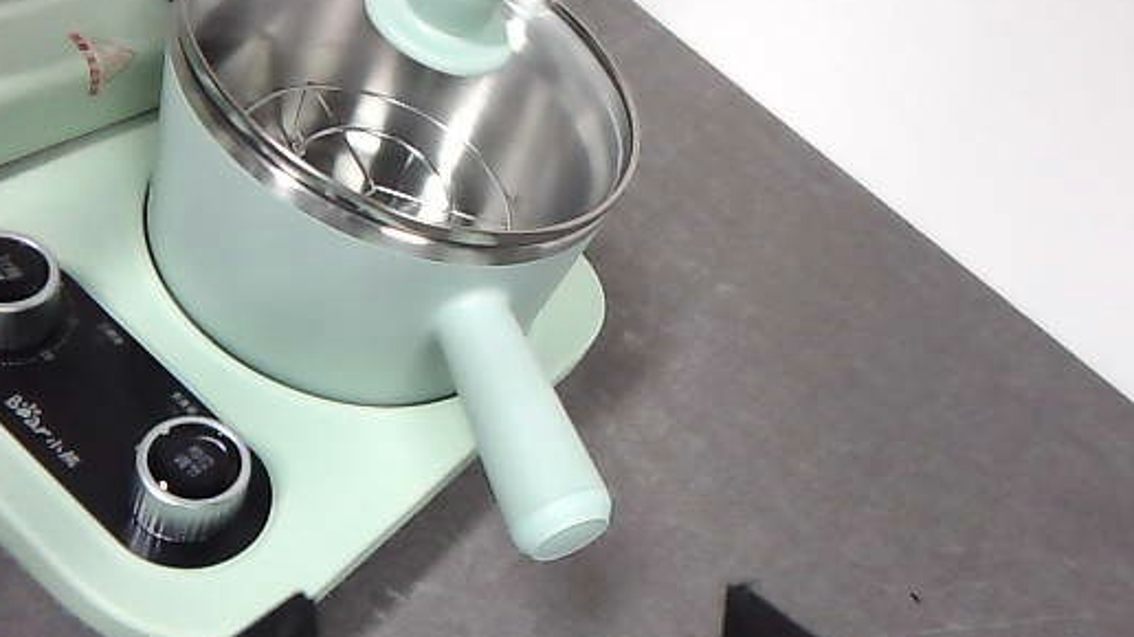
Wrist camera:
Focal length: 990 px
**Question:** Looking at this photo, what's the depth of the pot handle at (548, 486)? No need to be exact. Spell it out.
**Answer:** Twenty-eight centimetres

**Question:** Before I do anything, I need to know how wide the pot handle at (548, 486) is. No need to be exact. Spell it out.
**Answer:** Three centimetres

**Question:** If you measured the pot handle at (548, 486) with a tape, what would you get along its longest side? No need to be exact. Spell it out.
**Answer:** Nine centimetres

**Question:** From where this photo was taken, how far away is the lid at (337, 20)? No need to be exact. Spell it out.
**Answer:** Thirty-six centimetres

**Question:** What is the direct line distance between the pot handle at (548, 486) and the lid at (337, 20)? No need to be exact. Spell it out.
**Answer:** Nineteen centimetres

